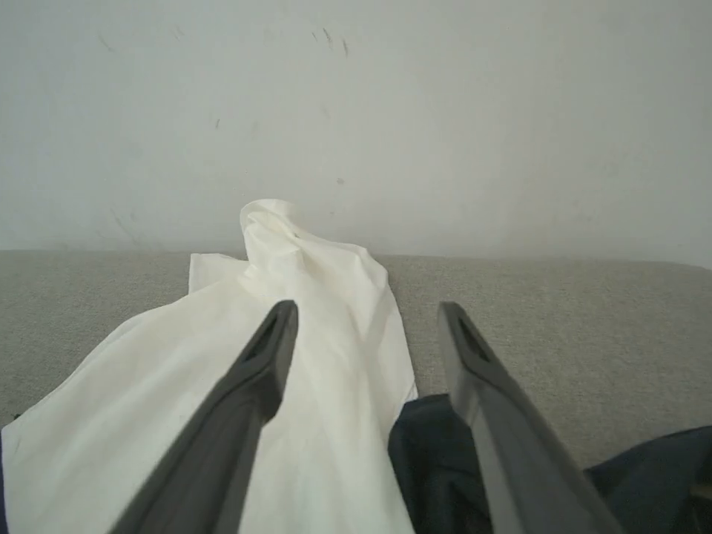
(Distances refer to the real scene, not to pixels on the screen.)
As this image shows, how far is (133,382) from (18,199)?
0.603 m

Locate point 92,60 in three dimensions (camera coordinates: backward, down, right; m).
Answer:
(-0.456, -0.261, -0.333)

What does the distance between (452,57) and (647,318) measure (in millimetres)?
311

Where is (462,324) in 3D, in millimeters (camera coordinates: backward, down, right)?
(-99, 16, 29)

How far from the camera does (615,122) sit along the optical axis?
378 mm

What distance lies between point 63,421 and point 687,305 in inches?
19.71

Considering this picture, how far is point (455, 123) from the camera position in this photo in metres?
0.413

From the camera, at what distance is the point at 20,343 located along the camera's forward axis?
0.319 meters

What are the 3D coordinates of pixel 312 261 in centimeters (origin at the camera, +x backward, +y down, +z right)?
(-32.7, -0.5, -3.9)

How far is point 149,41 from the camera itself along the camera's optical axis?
42.9 centimetres

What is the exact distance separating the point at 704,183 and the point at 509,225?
0.219 metres

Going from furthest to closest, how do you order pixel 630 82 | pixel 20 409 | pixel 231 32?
pixel 231 32, pixel 630 82, pixel 20 409

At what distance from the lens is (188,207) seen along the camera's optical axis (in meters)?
0.562

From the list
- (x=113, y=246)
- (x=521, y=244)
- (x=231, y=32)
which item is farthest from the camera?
(x=113, y=246)

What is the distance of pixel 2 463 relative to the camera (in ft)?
0.712

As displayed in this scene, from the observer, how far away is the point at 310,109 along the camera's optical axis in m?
0.437

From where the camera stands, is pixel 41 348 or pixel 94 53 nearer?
pixel 41 348

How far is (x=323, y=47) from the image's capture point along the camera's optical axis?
0.395 m

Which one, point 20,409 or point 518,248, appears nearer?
point 20,409

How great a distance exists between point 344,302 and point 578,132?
32.4cm

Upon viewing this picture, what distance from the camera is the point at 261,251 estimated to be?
33.8 cm

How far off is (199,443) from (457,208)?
1.484 ft
